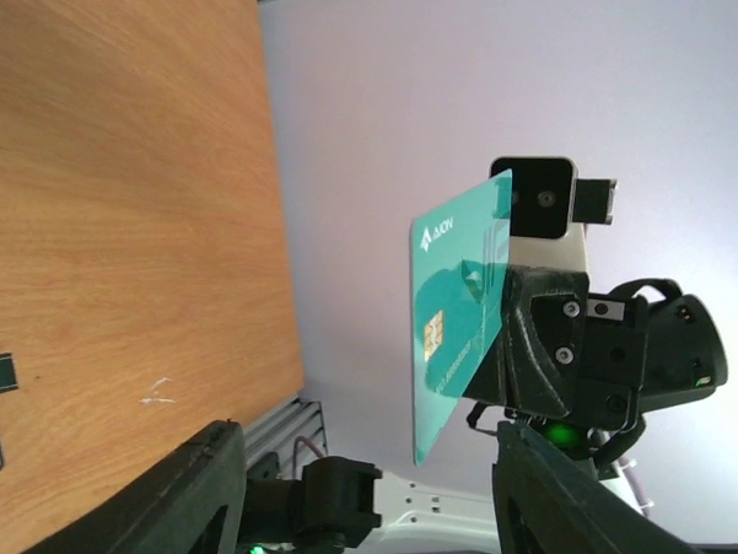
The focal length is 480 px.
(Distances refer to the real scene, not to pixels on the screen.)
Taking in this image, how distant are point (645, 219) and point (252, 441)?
0.64 m

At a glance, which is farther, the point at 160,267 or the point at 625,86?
the point at 625,86

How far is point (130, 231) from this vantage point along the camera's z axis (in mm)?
412

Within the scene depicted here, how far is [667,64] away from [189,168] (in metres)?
0.69

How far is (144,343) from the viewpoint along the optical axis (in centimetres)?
41.2

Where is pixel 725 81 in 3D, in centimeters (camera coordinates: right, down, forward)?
(51.5, -28.2, 69.2)

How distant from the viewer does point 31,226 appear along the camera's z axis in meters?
0.32

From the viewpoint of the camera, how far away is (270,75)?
2.739 feet

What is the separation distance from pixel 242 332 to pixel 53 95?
325 mm

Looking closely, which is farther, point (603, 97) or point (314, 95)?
point (314, 95)

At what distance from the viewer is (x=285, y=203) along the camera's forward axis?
82.3 centimetres

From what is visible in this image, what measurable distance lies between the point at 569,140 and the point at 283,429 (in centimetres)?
60.8

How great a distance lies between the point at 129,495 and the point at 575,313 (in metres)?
0.19

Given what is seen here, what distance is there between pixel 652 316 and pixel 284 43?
76.5cm

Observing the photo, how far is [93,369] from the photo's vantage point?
353 millimetres

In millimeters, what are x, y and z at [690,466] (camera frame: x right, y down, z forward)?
(480, 282, 713)

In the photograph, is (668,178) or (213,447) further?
(668,178)

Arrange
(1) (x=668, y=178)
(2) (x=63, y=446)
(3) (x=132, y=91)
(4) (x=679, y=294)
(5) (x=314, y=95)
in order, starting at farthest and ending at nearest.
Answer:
1. (5) (x=314, y=95)
2. (1) (x=668, y=178)
3. (3) (x=132, y=91)
4. (2) (x=63, y=446)
5. (4) (x=679, y=294)

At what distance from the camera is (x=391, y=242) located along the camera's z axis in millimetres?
794

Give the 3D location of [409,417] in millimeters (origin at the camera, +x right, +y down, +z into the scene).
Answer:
(67, 233, 799)

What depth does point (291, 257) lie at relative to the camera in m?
0.82

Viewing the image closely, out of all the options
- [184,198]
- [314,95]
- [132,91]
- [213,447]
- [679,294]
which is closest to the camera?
[213,447]

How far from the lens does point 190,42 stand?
55.6 centimetres
